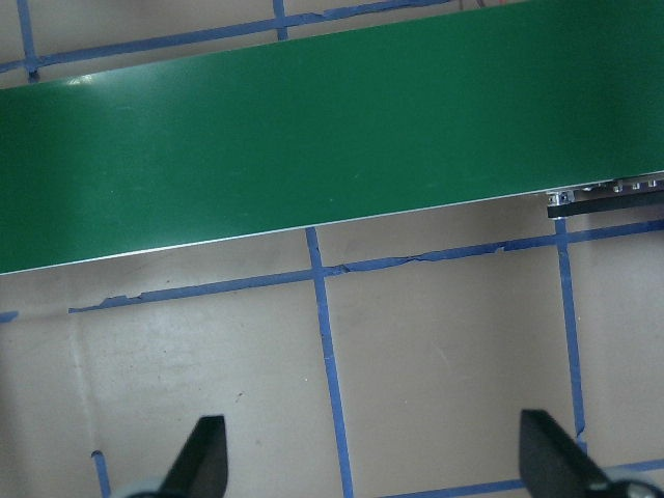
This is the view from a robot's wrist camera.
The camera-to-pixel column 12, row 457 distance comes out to 49.3 centimetres.
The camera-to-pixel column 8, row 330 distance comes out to 48.1 centimetres.
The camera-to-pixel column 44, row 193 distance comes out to 39.9 centimetres.
